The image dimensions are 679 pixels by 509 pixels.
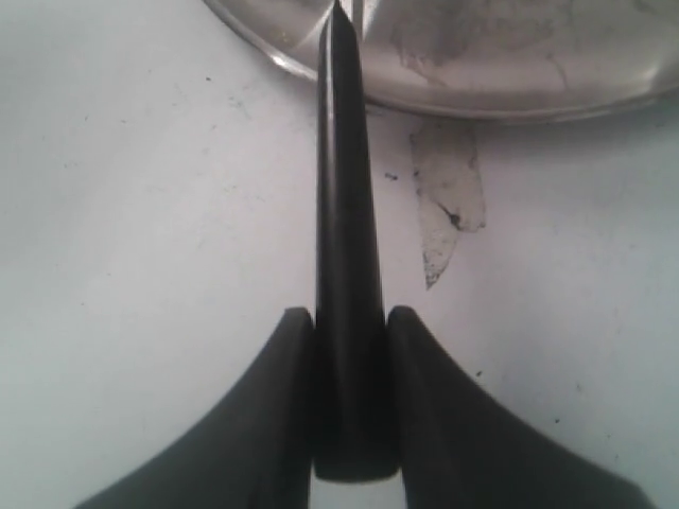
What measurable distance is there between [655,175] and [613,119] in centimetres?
2.0

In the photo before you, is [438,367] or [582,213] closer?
[438,367]

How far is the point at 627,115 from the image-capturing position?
15.5 centimetres

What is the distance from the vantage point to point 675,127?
6.01 inches

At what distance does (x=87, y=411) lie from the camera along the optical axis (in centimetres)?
16.3

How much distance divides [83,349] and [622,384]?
15.9cm

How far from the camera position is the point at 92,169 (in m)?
0.178

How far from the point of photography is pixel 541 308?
0.489ft

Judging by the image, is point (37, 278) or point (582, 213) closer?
point (582, 213)

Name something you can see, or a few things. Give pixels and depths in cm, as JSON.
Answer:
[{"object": "knife handle", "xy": [349, 319], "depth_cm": 11.5}]

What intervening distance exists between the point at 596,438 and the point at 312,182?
0.353ft

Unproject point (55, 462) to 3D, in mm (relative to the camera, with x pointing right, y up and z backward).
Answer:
(-86, -70, -161)

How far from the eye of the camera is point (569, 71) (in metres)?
0.157

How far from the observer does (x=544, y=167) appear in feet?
0.512

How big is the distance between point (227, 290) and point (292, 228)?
0.028 m

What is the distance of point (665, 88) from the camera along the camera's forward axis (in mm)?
146

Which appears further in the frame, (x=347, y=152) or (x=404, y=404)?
(x=347, y=152)

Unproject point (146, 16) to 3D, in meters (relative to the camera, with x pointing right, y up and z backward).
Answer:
(-0.068, 0.077, -0.187)
